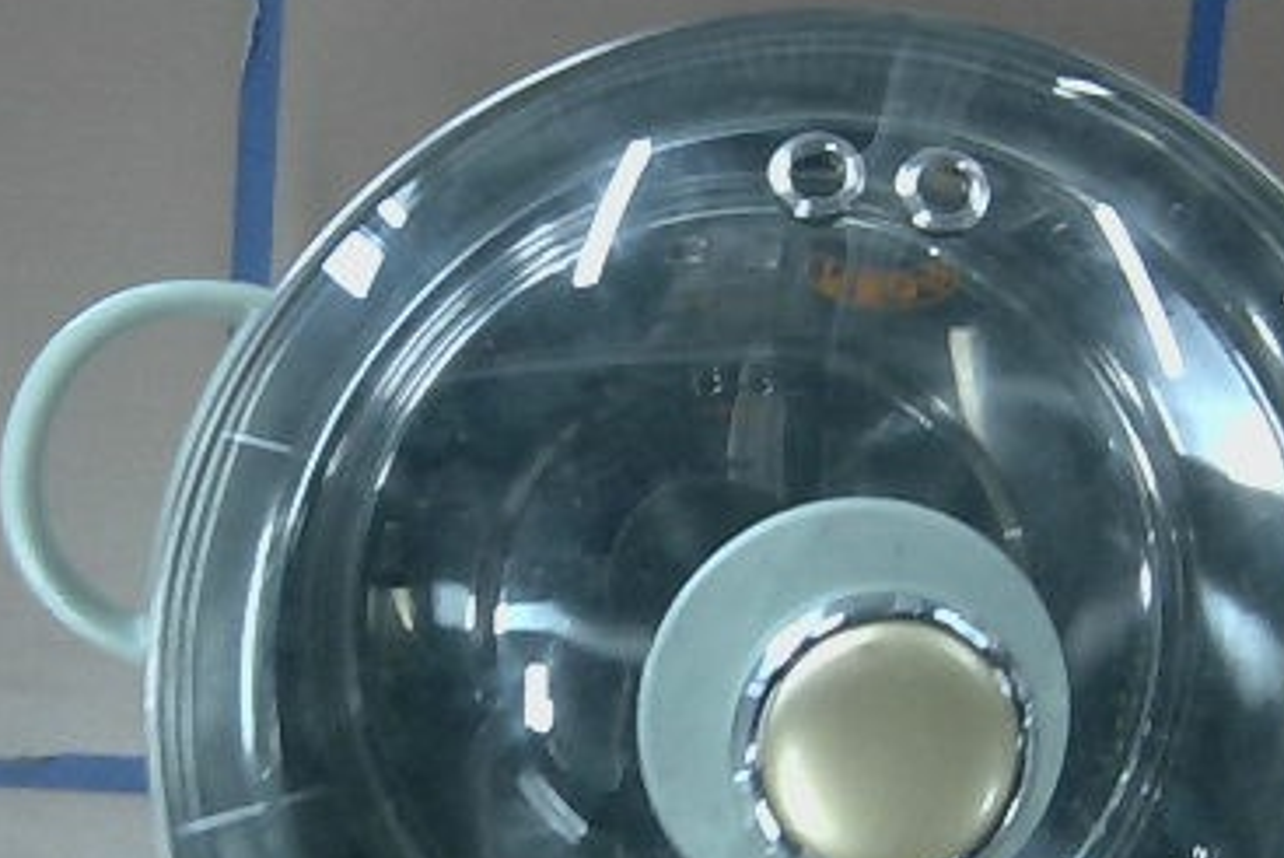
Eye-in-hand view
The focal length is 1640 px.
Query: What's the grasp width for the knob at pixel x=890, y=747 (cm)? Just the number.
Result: 3.7
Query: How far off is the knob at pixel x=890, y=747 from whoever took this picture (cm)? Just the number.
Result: 23.7
